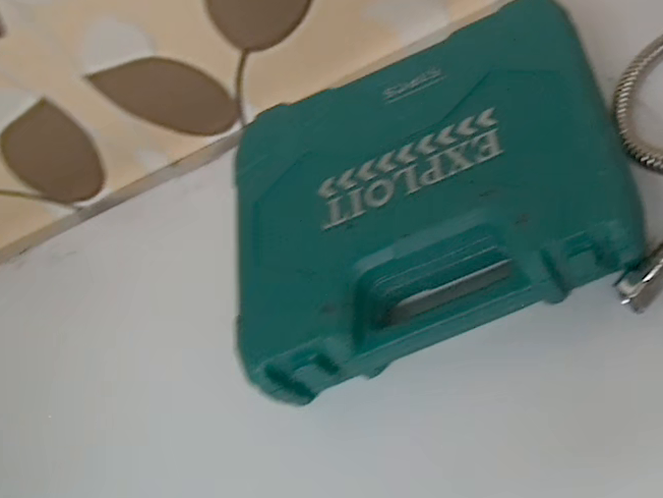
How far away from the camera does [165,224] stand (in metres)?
0.613

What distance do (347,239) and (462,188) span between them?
0.076m

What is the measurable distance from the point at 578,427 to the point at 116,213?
44.2cm

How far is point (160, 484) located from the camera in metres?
0.488

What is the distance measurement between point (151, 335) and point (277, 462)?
0.158m

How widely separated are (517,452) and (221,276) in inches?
10.62

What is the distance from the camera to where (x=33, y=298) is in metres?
0.650

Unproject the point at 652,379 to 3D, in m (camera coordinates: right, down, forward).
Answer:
(0.171, 0.066, 0.336)

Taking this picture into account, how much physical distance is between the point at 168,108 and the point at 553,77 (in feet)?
1.060

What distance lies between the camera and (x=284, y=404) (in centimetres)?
43.2

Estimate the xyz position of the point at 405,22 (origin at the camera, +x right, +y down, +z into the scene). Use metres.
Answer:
(0.065, -0.173, 0.577)

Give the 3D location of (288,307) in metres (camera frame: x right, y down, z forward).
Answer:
(-0.020, 0.032, 0.428)

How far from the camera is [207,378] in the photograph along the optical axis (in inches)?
20.05

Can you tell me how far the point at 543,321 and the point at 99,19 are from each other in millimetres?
365

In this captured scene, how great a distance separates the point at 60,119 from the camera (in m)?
0.598

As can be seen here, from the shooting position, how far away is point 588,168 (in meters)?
0.360

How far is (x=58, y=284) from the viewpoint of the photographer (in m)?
0.644

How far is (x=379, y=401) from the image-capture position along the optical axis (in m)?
0.428
